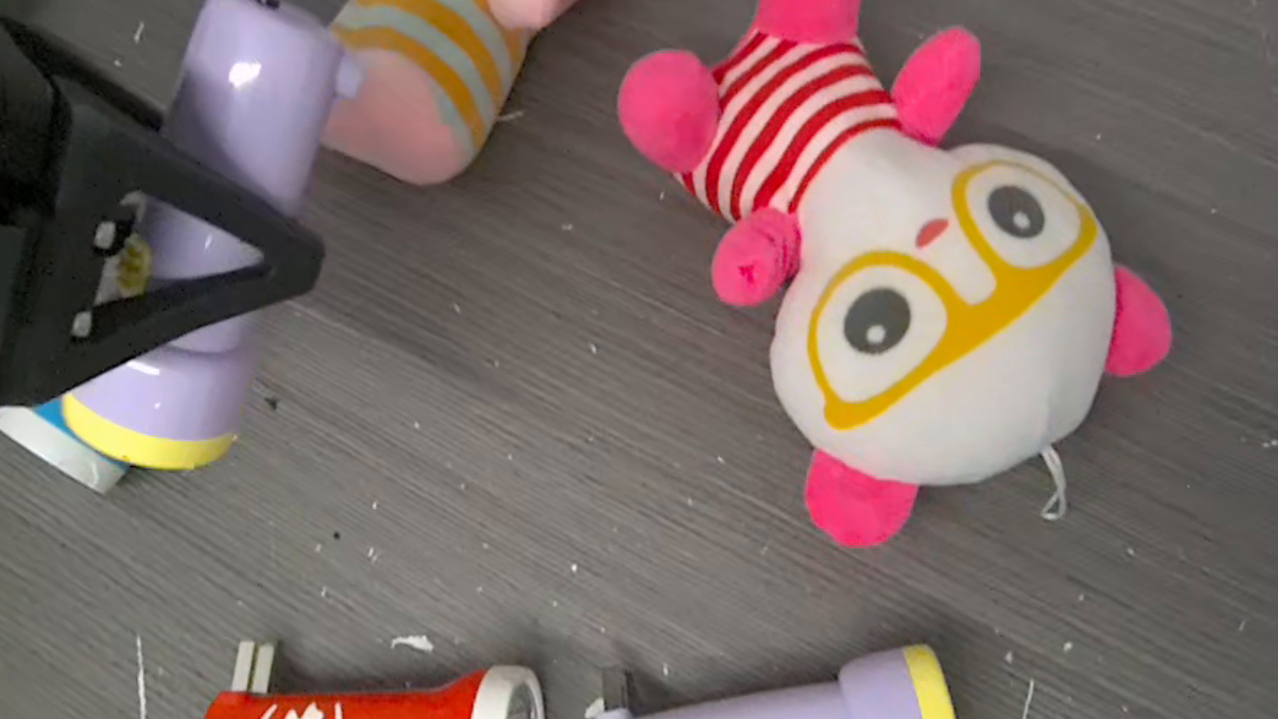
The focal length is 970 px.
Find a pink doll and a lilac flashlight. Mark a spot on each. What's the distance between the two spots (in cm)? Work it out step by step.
Pink doll: at (966, 313), depth ≈ 30.5 cm
Lilac flashlight: at (272, 71), depth ≈ 24.6 cm
Offset across the image ≈ 19.9 cm
Depth offset = 30.5 - 24.6 = 5.9 cm
Distance = √(offset across the image² + depth offset²) = √(19.9² + 5.9²) = 20.8 cm
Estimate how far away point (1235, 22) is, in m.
0.43
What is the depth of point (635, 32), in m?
0.45
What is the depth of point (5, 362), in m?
0.20
